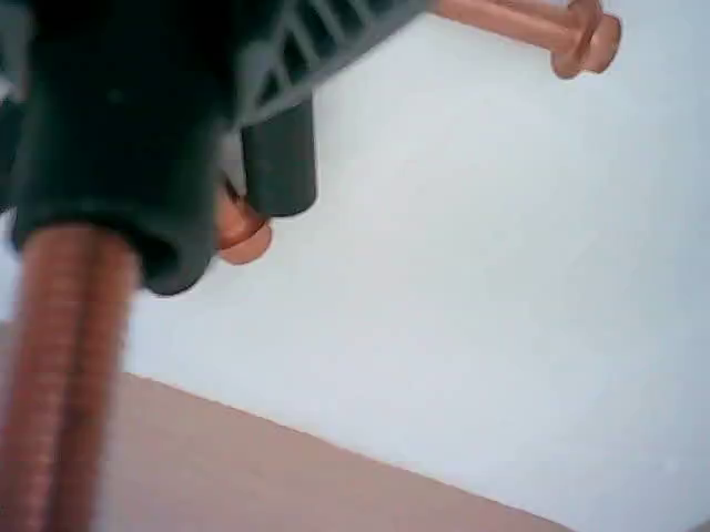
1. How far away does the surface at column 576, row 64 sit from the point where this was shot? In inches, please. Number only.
4.2
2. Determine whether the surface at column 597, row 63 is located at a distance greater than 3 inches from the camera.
Yes.
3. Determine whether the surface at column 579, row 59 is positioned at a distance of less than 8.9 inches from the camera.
Yes.
